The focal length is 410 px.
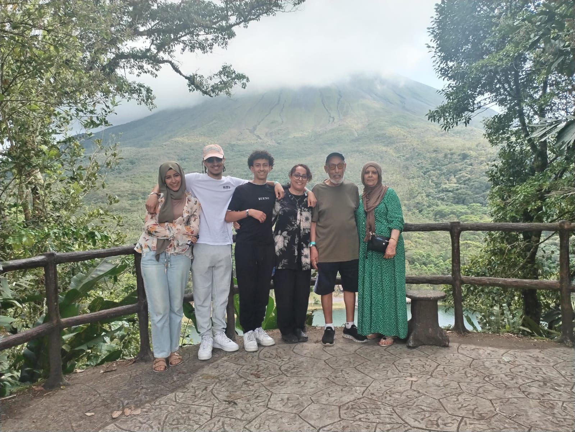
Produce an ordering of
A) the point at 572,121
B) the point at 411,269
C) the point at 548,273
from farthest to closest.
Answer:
the point at 411,269
the point at 548,273
the point at 572,121

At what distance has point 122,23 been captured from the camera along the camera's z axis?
9430 millimetres

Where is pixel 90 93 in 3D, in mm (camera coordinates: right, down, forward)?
(-2332, -1453, 4840)

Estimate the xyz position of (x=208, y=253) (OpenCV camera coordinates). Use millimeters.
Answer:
(-592, 283, 3047)

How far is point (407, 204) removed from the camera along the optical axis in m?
41.2

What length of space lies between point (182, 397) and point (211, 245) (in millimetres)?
1041

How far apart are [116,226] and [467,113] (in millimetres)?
7117

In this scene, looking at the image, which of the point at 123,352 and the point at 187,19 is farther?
the point at 187,19

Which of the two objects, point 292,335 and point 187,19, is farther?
point 187,19

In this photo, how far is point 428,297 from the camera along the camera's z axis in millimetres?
3217

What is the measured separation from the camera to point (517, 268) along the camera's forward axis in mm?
7078

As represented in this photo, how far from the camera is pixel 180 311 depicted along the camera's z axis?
301 cm

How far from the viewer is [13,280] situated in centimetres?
374

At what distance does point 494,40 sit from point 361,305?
24.2 feet

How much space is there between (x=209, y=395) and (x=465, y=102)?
7.76 m

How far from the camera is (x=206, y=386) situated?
271 centimetres

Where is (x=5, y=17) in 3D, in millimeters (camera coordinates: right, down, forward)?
(-2331, -1643, 3381)

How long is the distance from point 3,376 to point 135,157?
71.9m

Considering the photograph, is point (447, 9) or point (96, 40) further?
point (447, 9)

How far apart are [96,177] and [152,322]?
327 centimetres

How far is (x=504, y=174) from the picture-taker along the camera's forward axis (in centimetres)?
823

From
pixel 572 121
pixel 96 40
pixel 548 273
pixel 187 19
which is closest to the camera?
pixel 572 121

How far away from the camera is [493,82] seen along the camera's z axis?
807 cm
